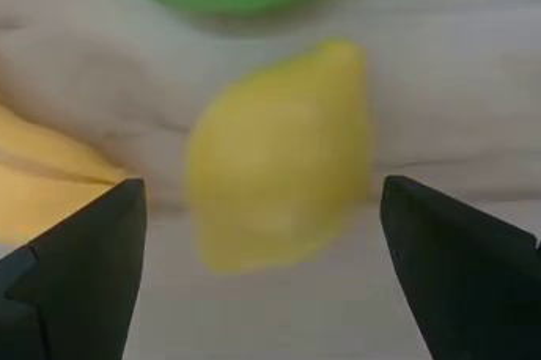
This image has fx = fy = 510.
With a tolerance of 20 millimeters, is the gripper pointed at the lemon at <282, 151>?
yep

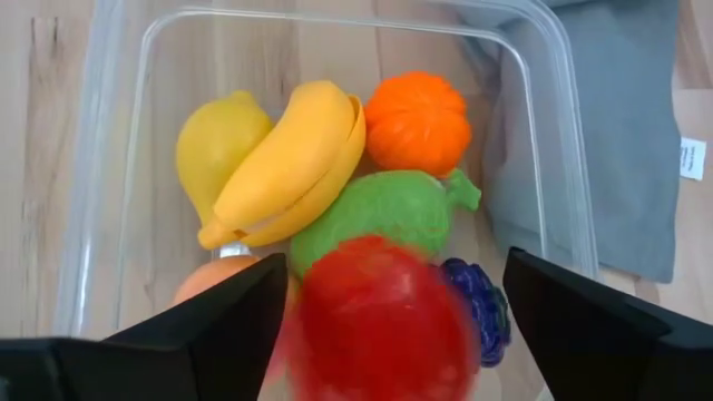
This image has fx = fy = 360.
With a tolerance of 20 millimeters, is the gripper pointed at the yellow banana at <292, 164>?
nope

